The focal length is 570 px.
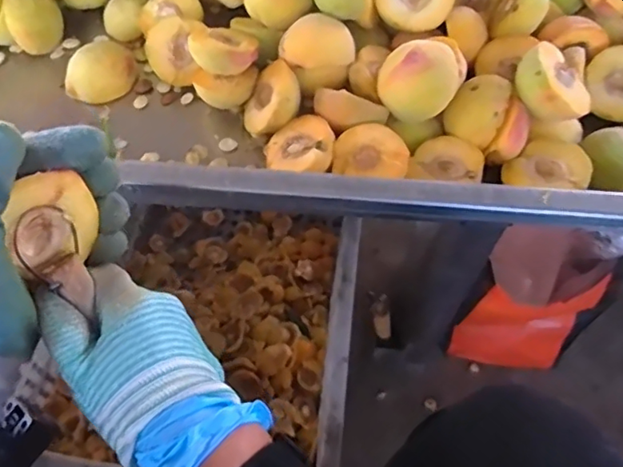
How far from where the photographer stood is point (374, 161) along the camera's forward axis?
428 mm

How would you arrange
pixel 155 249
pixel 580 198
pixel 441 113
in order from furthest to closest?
pixel 155 249 → pixel 441 113 → pixel 580 198

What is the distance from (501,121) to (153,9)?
12.88 inches

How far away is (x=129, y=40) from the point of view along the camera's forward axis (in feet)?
1.81

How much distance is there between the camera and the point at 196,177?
40.8cm

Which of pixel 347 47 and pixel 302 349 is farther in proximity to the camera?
pixel 302 349

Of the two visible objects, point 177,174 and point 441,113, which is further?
point 441,113

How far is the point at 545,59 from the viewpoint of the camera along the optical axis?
42.5 cm

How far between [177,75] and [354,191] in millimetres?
212

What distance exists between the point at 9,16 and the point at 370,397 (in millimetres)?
615

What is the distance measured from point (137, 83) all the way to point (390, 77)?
233 millimetres

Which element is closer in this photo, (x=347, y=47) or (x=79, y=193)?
(x=79, y=193)

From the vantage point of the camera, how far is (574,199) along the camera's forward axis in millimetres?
396

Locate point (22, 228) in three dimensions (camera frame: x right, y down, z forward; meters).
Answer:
(-0.155, -0.003, 0.299)

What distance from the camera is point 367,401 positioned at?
77.9 centimetres

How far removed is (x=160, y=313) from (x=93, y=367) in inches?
1.71

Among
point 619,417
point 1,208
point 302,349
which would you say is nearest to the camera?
point 1,208

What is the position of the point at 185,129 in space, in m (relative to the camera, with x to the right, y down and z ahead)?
(-0.111, -0.092, 0.498)

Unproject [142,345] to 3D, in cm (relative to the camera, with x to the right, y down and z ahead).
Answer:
(-8.9, 5.9, 29.6)

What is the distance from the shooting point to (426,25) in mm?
478

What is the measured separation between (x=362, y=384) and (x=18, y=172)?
23.54 inches

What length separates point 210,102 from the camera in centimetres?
49.4

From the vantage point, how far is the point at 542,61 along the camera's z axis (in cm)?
42.0
